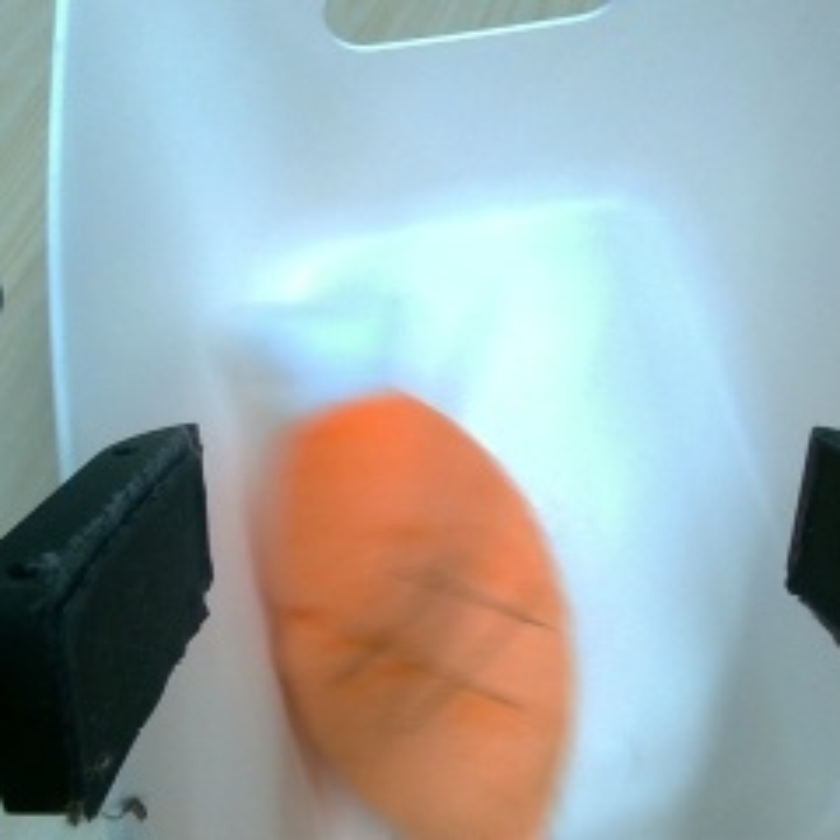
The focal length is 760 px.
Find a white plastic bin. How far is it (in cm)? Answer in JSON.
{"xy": [684, 229], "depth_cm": 28.3}
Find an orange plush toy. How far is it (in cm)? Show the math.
Position in the image: (411, 579)
Edge pixels: (274, 646), (560, 598)
Apparent size = √((560 - 274)² + (646 - 598)²) = 290 px
True size ≈ 7.4 cm
Depth = focal length · true size / apparent size = 760 · 7.4 / 290 = 19.4 cm
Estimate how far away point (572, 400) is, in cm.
26.7
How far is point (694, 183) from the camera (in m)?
0.27
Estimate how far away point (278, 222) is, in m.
0.26
